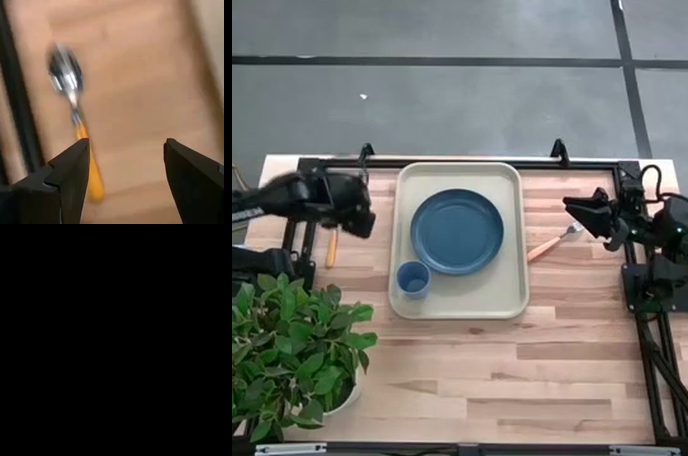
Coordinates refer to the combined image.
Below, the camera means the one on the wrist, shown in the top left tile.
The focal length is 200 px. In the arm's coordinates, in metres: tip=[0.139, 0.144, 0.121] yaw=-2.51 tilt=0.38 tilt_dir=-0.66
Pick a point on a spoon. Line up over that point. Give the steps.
Spoon: at (71, 93)
Going straight down, the gripper lands at: (134, 131)
Offset right in the image ~ -0.077 m
Offset up in the image ~ 0.046 m
Image right, in the arm's axes = (cos(yaw), sin(yaw)) = (cos(-2.51), sin(-2.51)) = (-0.807, -0.590)
Image up, in the arm's axes = (-sin(yaw), cos(yaw)) = (0.590, -0.807)
Move = offset right * image right + offset up * image up = -0.077 * (-0.807, -0.590) + 0.046 * (0.590, -0.807) = (0.089, 0.008) m
Goal = tip + move = (0.139, 0.144) + (0.089, 0.008) = (0.228, 0.152) m
Length of the move = sqrt(0.089**2 + 0.008**2) = 0.089 m
Already lined up (within 0.02 m)? 0.089 >= 0.02, so no
